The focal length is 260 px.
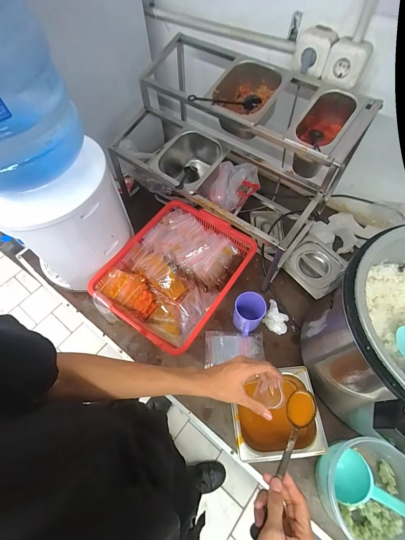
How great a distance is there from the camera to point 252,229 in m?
0.62

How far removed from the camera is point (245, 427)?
63.8 cm

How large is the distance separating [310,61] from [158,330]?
2.470 feet

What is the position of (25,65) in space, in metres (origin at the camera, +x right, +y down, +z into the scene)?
(-0.256, -0.295, 0.382)

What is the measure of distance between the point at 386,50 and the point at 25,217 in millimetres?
837

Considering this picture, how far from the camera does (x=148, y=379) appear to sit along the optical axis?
456mm

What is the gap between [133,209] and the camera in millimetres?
938

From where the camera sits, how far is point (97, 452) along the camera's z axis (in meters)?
0.33

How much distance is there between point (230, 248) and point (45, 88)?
55.3cm

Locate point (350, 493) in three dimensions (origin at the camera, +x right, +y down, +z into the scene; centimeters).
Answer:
(28.0, 42.4, 50.2)

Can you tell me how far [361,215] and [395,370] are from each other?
698 millimetres

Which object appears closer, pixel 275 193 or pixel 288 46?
pixel 288 46

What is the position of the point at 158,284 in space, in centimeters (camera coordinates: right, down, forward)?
(-13.0, 4.1, 77.5)

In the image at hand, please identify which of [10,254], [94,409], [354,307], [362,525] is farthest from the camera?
[10,254]

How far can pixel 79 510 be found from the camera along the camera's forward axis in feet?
0.84

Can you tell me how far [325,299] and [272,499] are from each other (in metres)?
0.40

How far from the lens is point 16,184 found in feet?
1.55

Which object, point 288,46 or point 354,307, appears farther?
point 288,46

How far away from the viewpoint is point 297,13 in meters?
0.62

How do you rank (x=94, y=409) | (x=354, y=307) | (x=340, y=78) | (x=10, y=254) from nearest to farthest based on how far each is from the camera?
(x=94, y=409) → (x=354, y=307) → (x=340, y=78) → (x=10, y=254)

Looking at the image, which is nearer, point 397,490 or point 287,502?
point 287,502

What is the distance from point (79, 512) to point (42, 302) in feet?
5.59

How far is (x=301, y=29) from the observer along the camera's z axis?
0.64 m
